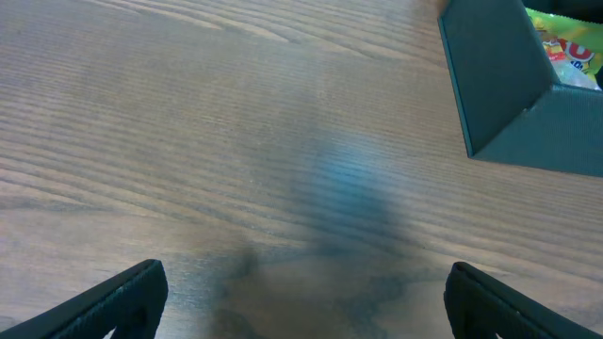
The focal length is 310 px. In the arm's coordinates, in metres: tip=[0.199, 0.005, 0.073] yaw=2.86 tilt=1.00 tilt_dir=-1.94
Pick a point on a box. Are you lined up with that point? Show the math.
Box: pixel (530, 117)
Spot straight below the gripper: (281, 310)
Offset right in the image ≈ 0.153 m
Offset up in the image ≈ 0.110 m
Image right, in the arm's axes = (cos(yaw), sin(yaw)) = (cos(2.86), sin(2.86)) = (-0.961, 0.278)
Image up, in the arm's axes = (-sin(yaw), cos(yaw)) = (-0.278, -0.961)
Move = offset right × image right + offset up × image up = 0.153 × (-0.961, 0.278) + 0.110 × (-0.278, -0.961) = (-0.178, -0.063) m
New position = tip + move = (0.199, 0.005) + (-0.178, -0.063) = (0.021, -0.058) m
Distance to move = √((-0.178)² + (-0.063)²) = 0.189 m
Lined up (within 0.02 m)? 0.189 ≥ 0.02, so no
